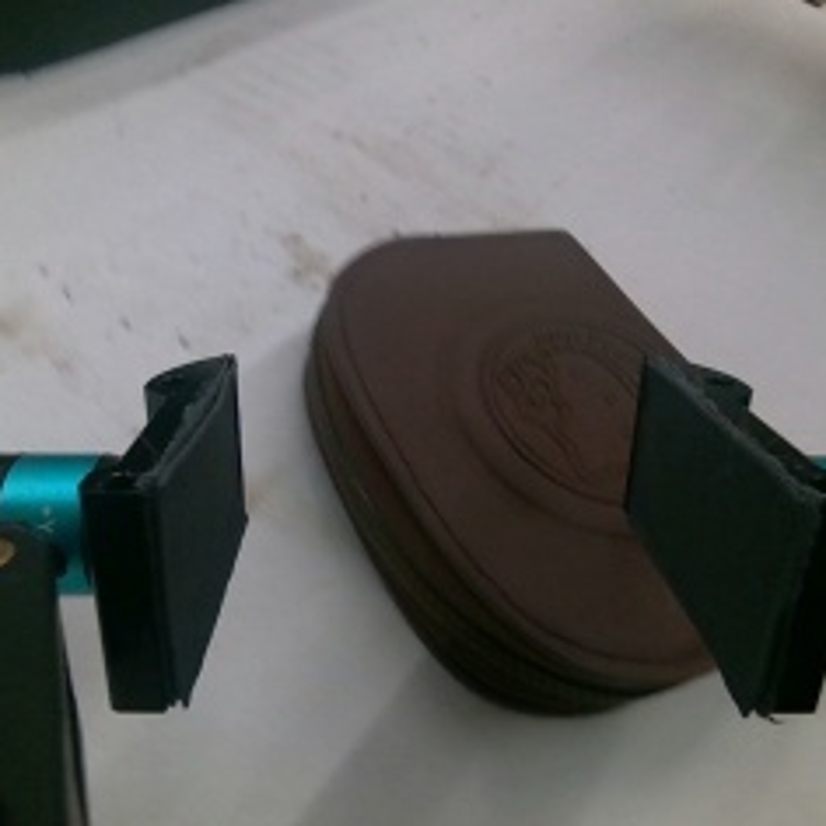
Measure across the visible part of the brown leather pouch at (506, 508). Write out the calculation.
Real size: about 10.4 cm
Endpoints: (478, 239), (527, 709)
Apparent size = sqrt((527 - 478)^2 + (709 - 239)^2) = 473 px
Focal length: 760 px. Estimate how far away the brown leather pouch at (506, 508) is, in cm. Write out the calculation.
Distance = focal length * real size / apparent size = 760 * 10.4 / 473 = 16.7 cm
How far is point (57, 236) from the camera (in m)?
0.190
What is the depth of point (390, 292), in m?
0.162
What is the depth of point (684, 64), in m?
0.344
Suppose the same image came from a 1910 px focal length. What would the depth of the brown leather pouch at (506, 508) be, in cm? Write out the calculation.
Distance = focal length * real size / apparent size = 1910 * 10.4 / 473 = 42.0 cm
